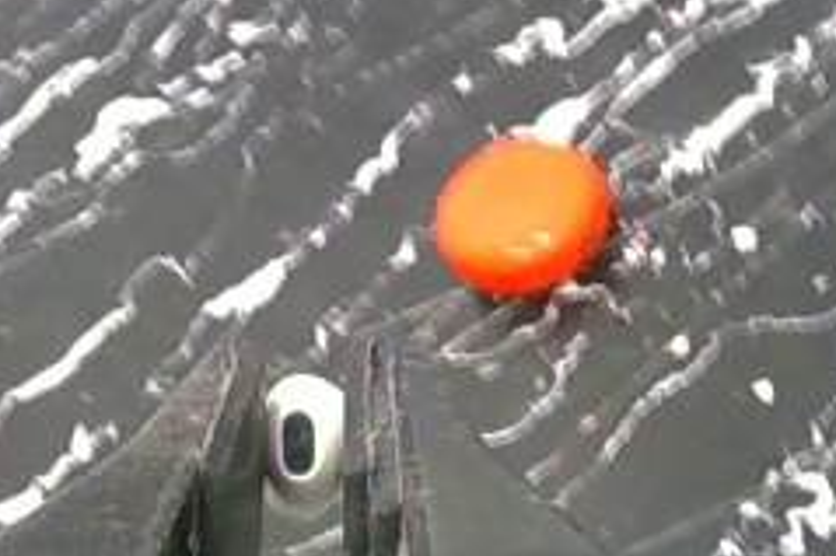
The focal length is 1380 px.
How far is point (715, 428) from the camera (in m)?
0.331
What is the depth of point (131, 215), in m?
0.488
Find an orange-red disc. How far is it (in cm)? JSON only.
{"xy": [526, 215], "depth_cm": 37.6}
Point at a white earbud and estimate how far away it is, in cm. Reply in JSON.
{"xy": [299, 403], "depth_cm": 14.5}
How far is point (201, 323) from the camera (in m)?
0.434
